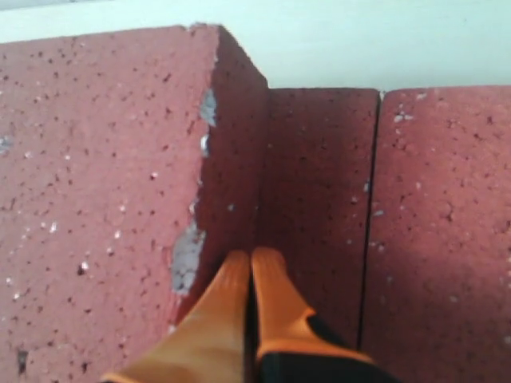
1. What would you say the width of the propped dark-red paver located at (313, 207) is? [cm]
Best guess: 3.8 cm.
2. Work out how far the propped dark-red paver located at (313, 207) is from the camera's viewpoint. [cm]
Close to 14.1 cm.
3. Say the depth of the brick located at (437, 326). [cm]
It's 12.2 cm away.
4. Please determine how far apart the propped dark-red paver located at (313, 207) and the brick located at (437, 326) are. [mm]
Around 53 mm.
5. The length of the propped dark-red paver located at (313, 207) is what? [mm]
Somewhere around 76 mm.
